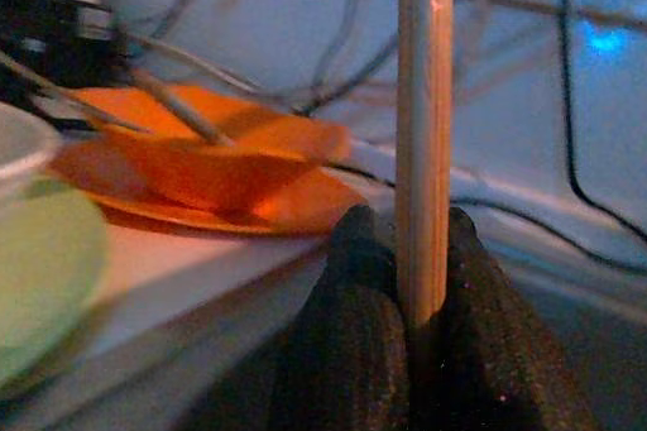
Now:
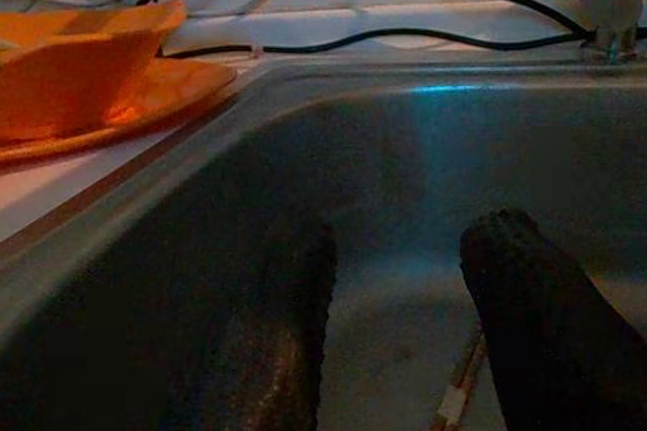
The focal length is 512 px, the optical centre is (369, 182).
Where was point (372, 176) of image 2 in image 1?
hidden
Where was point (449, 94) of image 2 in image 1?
[551, 292]
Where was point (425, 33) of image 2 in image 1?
[532, 220]
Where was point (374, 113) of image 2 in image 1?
hidden
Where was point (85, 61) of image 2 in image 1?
[269, 167]
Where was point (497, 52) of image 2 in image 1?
[596, 263]
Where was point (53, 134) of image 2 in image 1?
[207, 209]
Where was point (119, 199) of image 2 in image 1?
[261, 299]
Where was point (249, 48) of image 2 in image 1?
[373, 176]
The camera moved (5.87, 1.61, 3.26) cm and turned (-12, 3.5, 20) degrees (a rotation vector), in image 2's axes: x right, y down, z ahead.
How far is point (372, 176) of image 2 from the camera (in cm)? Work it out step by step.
Match in image 1: hidden, so can't triangulate
Depth: about 36.2 cm
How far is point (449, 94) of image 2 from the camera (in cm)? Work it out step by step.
Match in image 1: (551, 292)
Lens distortion: small
With the camera's turn undone = (551, 292) rotated by (12, -3.5, -20) degrees = (523, 123)
Shift in x = 523 - 449 = 74 px
Pixels from centre = 523 - 369 = 154 px
Depth = (focal length * move right - pixels from centre * move ahead) / shift = (512 * 5.87 - 154 * 3.26) / 74 = (3005.44 - 502.04) / 74 = 2503.4 / 74 = 33.8 cm
